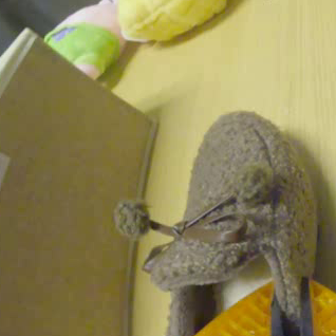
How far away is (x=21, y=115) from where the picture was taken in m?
0.250

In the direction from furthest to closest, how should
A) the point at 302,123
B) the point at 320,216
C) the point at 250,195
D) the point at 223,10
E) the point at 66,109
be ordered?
the point at 223,10, the point at 66,109, the point at 302,123, the point at 320,216, the point at 250,195

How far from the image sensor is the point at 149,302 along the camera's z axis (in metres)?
0.276

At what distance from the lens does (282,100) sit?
0.266 m

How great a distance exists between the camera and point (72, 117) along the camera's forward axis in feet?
0.945

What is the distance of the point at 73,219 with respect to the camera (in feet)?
0.887

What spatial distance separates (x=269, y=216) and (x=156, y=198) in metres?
0.191

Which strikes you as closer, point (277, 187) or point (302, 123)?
point (277, 187)

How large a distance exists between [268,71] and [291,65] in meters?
0.024

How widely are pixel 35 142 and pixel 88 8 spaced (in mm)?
368

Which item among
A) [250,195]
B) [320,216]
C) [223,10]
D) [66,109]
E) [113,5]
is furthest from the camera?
[113,5]

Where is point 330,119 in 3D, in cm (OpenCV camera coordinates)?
(11.6, -4.1, 22.9)

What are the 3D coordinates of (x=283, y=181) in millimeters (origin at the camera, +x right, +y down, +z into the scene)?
(53, 7, 153)

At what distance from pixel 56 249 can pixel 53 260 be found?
0.011 meters

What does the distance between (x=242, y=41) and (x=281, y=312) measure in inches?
12.04

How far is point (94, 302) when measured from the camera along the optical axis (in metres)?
0.262

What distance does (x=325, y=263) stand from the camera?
195 mm

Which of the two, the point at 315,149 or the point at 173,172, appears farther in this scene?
the point at 173,172

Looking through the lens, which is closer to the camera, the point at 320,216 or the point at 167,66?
the point at 320,216

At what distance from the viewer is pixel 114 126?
325mm

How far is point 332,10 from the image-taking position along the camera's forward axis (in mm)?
267

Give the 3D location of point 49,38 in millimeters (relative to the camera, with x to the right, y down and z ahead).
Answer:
(-203, -217, 489)

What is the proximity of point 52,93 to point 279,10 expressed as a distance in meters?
0.245
